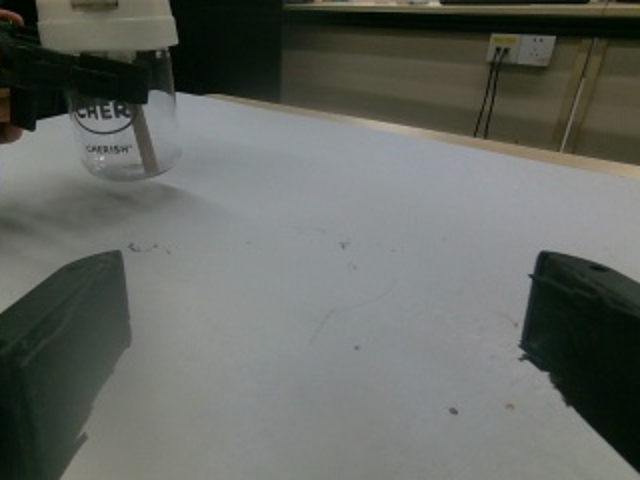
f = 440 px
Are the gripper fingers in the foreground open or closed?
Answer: The gripper fingers in the foreground are open.
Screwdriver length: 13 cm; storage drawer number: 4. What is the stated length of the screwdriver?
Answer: The stated length of the screwdriver is 13 cm.
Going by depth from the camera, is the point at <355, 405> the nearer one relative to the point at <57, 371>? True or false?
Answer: false
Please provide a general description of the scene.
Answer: The photo shows a pale, slightly marked tabletop with two dark gripper fingers in the foreground. At the upper left, a clear jar with a pale lid and dark lettering appears beside another black gripper-like device. A wall with electrical sockets and cables is visible in the background.
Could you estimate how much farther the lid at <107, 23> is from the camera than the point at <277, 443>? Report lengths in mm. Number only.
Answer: 88
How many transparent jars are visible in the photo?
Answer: There is one transparent jar visible.
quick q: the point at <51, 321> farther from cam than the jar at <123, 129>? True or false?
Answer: false
